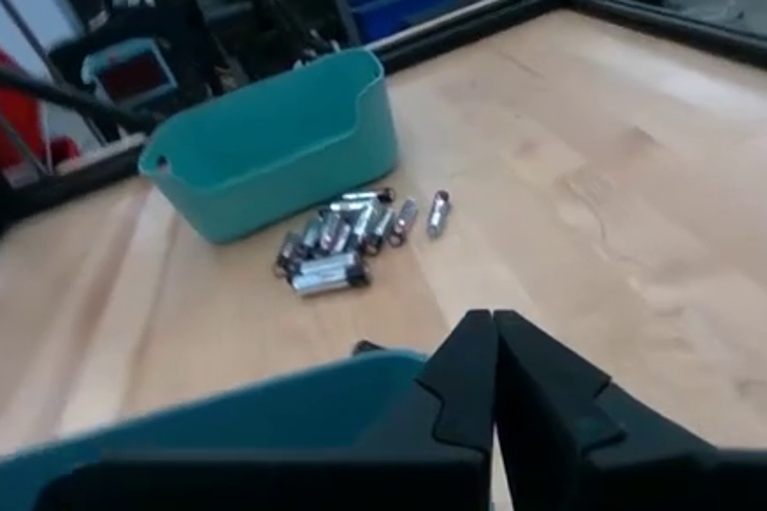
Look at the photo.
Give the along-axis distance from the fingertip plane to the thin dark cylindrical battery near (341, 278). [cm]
22.9
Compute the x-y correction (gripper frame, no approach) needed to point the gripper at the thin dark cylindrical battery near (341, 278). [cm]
left by 7.4; down by 9.7
